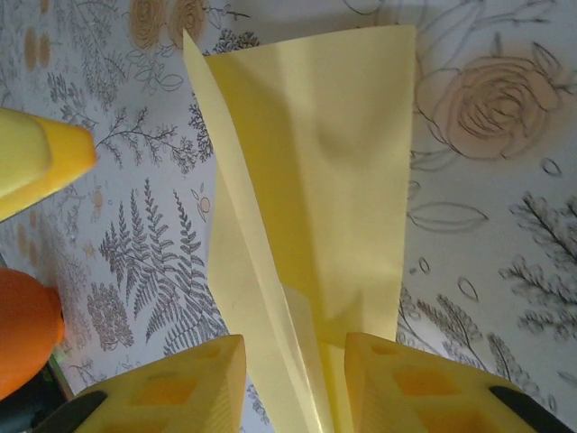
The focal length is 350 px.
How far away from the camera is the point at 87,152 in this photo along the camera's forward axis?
5.59 inches

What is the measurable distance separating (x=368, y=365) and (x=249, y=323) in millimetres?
89

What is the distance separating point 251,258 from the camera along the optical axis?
148 millimetres

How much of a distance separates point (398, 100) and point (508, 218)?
0.044m

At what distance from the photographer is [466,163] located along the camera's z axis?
9.5 cm

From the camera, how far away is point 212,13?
0.158m

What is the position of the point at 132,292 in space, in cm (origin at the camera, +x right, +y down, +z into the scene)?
(-10.2, 4.9, 22.7)

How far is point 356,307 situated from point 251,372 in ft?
0.216

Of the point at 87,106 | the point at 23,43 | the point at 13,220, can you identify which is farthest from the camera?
the point at 13,220

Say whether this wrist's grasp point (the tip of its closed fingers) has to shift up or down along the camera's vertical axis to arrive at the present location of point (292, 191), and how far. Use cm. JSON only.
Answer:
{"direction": "up", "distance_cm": 4.4}

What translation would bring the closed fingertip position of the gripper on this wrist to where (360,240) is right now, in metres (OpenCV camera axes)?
(0.021, -0.028, 0.020)

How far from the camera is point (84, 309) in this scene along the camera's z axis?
11.21 inches

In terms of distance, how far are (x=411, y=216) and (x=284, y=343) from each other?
0.229ft

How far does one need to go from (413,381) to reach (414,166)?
0.060 m

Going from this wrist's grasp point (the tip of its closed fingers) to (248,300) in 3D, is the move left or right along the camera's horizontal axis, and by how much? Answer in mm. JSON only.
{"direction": "left", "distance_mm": 20}

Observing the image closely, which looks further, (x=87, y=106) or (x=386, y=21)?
(x=87, y=106)

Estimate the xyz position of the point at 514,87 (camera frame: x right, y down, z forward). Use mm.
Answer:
(56, -32, 87)

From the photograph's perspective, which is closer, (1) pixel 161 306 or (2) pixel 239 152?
(2) pixel 239 152

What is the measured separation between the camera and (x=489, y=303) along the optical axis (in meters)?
0.094

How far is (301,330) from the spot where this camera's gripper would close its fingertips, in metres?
0.033

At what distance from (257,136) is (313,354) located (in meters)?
0.081

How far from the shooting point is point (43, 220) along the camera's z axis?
0.337m

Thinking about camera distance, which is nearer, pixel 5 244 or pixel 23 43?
pixel 23 43

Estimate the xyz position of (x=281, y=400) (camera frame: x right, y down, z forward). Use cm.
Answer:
(-0.4, 7.6, 14.5)

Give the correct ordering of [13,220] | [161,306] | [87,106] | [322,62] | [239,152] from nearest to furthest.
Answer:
[322,62]
[239,152]
[161,306]
[87,106]
[13,220]

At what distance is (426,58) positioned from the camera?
9.9 cm

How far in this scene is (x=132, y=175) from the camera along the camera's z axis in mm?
216
